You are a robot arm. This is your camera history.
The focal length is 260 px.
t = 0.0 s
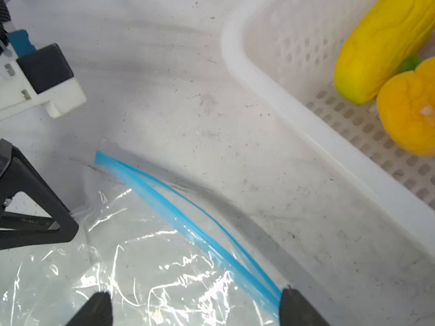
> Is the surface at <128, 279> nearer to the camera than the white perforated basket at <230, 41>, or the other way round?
The white perforated basket at <230, 41>
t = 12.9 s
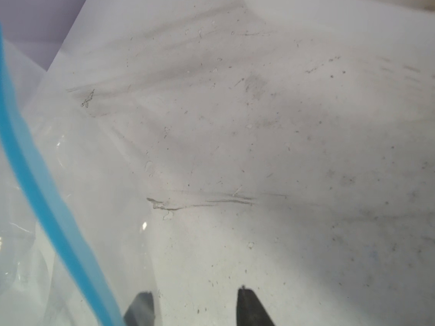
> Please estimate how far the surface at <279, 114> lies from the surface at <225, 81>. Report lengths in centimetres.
About 6.2 centimetres
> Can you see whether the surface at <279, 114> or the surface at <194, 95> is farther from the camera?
The surface at <194, 95>
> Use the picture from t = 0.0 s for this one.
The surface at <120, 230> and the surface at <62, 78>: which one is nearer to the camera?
The surface at <62, 78>
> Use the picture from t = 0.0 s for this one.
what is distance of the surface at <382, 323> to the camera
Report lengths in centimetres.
About 19.1 centimetres
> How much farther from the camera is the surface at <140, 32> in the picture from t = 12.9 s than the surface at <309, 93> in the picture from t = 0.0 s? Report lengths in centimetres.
6.7 centimetres
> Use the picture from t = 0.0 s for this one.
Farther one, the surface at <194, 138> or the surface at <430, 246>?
The surface at <194, 138>
